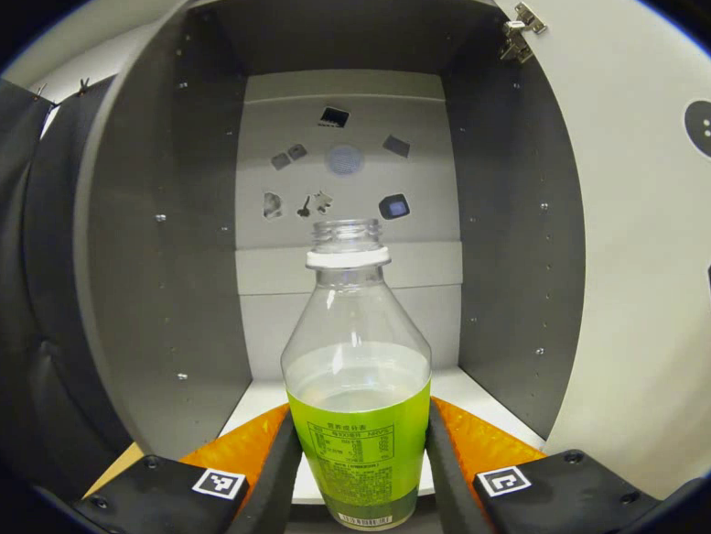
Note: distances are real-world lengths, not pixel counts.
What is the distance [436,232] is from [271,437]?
40.9 cm

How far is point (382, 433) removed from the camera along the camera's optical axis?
8.9 centimetres

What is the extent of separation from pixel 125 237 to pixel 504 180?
1.252 ft

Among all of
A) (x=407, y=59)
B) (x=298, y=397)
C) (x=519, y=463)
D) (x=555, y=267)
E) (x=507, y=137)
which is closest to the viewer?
(x=519, y=463)

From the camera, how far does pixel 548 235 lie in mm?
234

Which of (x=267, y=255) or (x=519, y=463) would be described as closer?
(x=519, y=463)

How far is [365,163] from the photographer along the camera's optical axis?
432 millimetres

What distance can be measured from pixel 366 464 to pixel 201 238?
0.30 metres

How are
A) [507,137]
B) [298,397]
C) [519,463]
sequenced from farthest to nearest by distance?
[507,137] → [298,397] → [519,463]

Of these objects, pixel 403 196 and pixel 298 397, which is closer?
pixel 298 397

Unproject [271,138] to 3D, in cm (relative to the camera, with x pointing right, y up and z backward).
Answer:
(-13.7, 23.5, -41.7)

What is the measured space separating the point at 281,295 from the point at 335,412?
13.97 inches

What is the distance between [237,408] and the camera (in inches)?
13.07

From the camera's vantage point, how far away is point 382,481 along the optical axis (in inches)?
3.62

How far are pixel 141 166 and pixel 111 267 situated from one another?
9.6 cm

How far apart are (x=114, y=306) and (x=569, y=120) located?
1.255 ft

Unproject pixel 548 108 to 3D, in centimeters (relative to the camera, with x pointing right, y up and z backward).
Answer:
(18.2, 17.1, -19.2)

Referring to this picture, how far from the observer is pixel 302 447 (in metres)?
0.11

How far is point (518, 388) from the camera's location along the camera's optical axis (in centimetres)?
27.7

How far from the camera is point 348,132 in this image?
0.43 meters

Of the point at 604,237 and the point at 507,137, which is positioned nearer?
the point at 604,237

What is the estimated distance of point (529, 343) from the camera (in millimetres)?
265

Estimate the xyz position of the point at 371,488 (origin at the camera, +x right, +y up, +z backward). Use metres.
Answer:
(0.006, -0.109, -0.092)
